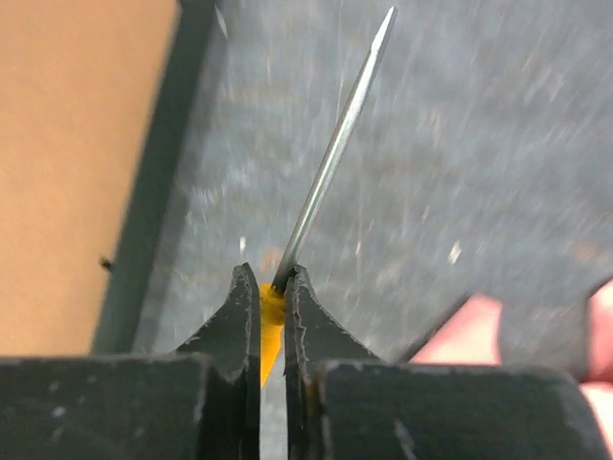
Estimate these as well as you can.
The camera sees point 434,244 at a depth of 0.29 metres.
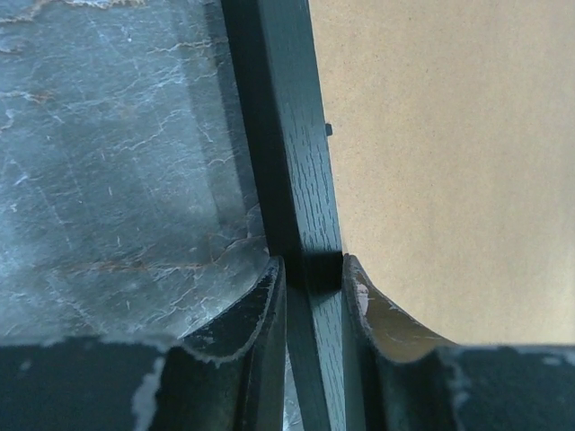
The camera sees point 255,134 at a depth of 0.14 metres.
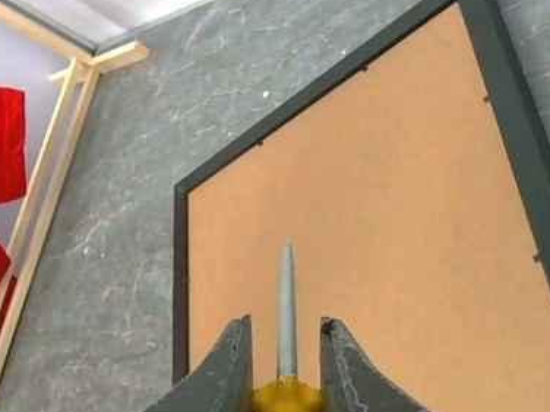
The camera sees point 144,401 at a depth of 0.59 metres.
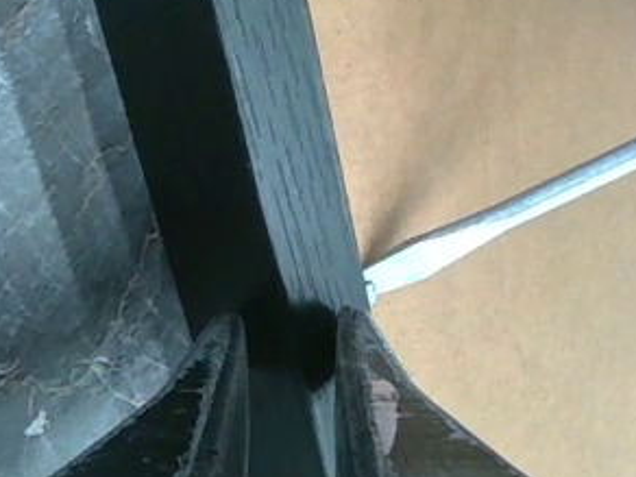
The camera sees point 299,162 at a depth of 0.14 metres.
